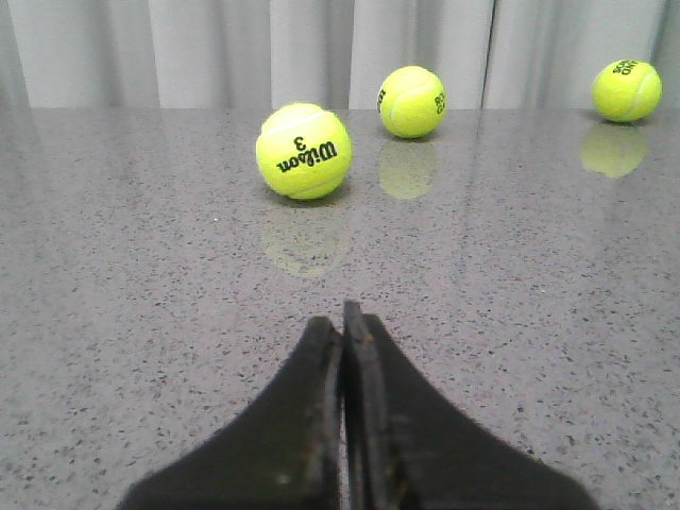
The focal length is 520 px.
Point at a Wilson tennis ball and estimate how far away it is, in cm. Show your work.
Position in the image: (303, 148)
Edges: (304, 103), (304, 199)
Size in pixels = 199 - 103 = 96 px
Real size ≈ 6.9 cm
Distance = focal length · real size / size in pixels = 520 · 6.9 / 96 = 37.4 cm
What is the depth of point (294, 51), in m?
0.62
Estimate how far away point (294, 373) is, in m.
0.09
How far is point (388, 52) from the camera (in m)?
0.63
